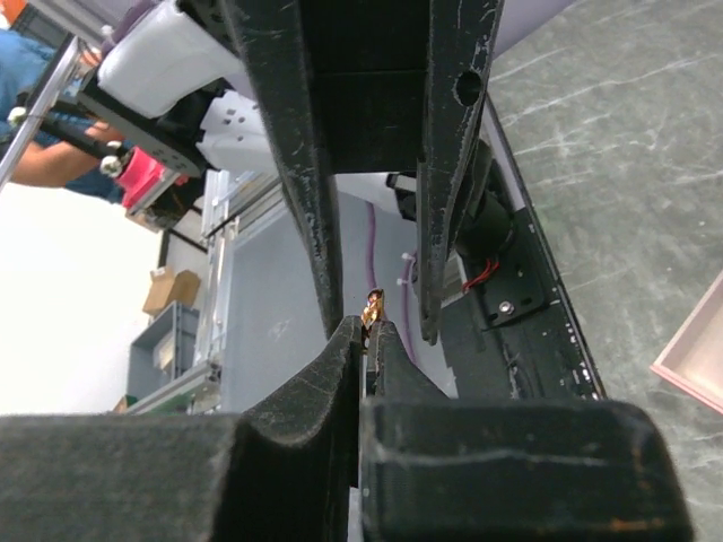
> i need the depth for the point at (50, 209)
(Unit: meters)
2.81
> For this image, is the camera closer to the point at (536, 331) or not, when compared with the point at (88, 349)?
yes
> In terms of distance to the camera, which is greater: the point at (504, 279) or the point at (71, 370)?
point at (71, 370)
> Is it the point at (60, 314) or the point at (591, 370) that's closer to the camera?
point at (591, 370)
